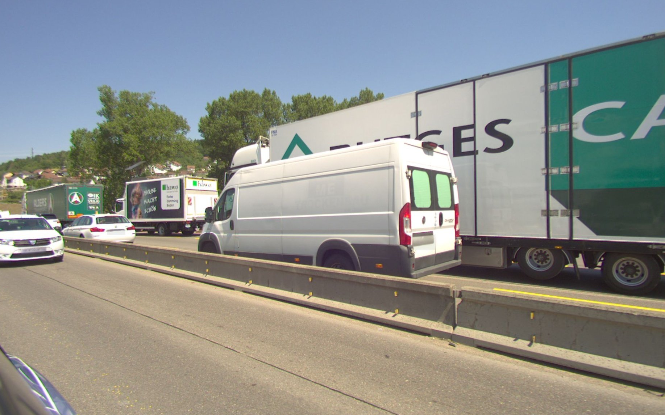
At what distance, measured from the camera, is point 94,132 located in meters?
67.4

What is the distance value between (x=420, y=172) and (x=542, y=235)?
3.26m

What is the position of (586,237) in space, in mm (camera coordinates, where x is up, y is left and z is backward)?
(-507, -4382, -6297)

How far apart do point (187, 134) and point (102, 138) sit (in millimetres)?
15915

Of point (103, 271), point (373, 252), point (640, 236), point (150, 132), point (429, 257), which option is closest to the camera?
point (429, 257)

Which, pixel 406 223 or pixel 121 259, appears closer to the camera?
pixel 406 223

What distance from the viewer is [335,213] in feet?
19.7

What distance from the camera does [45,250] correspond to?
39.6ft

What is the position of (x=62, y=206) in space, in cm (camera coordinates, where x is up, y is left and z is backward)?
(5, 2106, -2796)

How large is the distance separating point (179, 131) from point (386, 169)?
3009 inches

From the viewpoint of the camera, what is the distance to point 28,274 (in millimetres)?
9152

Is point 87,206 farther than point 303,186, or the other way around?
point 87,206

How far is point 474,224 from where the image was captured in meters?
6.48

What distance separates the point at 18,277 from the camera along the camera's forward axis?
8579 millimetres

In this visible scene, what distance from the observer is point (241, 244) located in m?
7.71

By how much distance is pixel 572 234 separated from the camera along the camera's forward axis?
6.42 meters

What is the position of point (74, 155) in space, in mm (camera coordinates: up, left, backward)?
(8857, 44699, -62182)

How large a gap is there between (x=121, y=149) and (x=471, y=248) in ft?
244

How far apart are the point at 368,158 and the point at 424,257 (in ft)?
5.63

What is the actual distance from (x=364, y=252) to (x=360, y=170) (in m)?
1.27

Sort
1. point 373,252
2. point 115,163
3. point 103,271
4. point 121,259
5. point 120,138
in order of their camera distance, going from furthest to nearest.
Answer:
1. point 115,163
2. point 120,138
3. point 121,259
4. point 103,271
5. point 373,252

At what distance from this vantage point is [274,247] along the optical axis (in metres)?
7.00

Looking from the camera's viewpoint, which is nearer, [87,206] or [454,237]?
[454,237]
